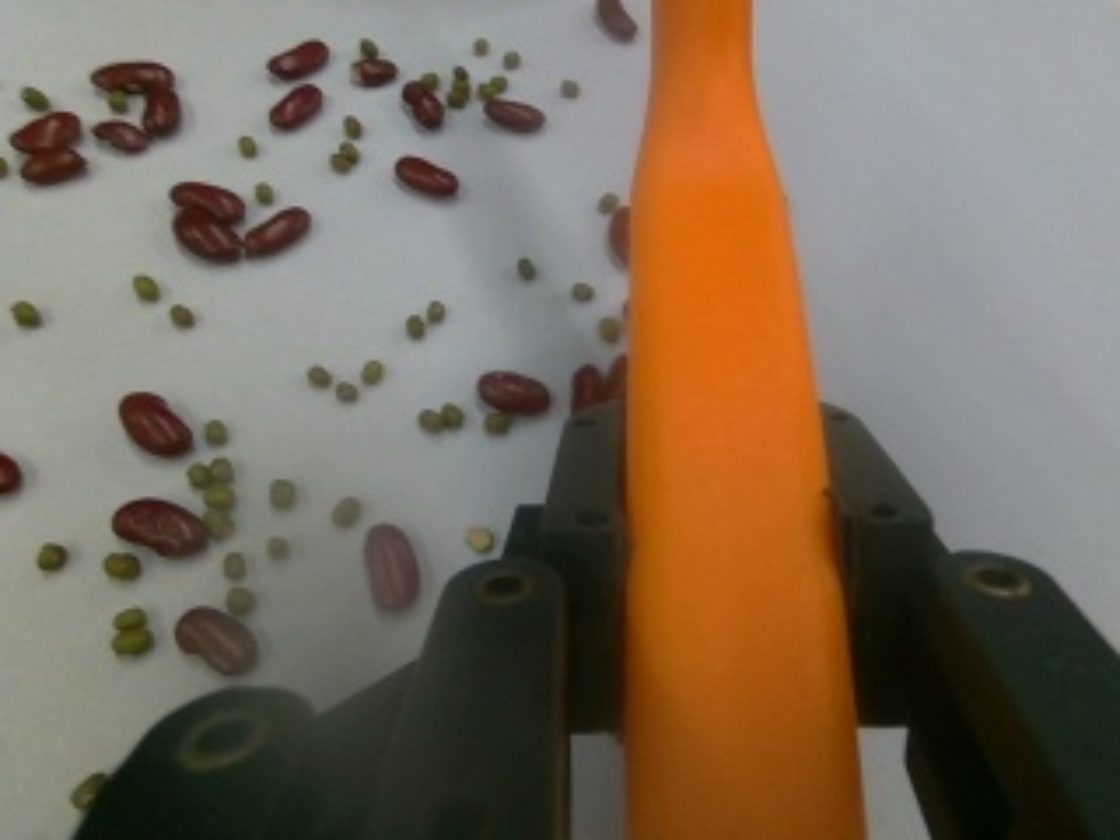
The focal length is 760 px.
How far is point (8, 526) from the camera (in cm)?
13.2
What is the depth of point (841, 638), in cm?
7.6
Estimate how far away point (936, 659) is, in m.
0.070
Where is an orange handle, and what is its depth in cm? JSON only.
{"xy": [740, 719], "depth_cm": 7.0}
